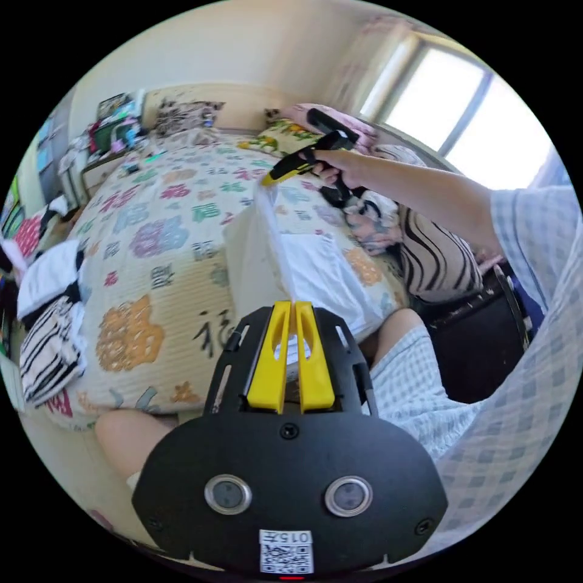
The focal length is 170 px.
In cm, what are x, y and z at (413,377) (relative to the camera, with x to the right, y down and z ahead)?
(33.9, 23.0, 39.0)

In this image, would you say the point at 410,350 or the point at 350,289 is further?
the point at 350,289

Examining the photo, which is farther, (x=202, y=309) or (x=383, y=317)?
(x=383, y=317)

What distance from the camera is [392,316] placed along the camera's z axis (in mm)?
668

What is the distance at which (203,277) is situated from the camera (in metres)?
0.484

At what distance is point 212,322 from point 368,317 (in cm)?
53.5

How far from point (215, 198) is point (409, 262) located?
1019 mm

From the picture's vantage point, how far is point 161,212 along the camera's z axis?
0.571 m

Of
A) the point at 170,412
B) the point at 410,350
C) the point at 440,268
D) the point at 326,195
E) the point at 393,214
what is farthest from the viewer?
the point at 326,195

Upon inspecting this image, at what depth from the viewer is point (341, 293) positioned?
2.008 ft

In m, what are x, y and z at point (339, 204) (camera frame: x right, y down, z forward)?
(0.282, -0.586, 0.966)

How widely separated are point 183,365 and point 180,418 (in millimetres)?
167

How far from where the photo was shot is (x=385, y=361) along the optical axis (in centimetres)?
48.1

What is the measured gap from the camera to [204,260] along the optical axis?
51.6 centimetres

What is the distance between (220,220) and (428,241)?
960 mm

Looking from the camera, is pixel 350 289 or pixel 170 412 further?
pixel 350 289

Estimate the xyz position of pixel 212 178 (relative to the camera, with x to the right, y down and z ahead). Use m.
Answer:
(-0.490, -0.708, 0.802)

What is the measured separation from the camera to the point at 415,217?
27.46 inches

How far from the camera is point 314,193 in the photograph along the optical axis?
1013mm

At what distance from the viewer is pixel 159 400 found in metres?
0.305

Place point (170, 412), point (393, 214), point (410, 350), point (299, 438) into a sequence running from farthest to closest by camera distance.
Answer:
point (393, 214), point (410, 350), point (170, 412), point (299, 438)

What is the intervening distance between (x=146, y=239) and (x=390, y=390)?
96.4 cm

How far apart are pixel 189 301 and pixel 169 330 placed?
0.330ft
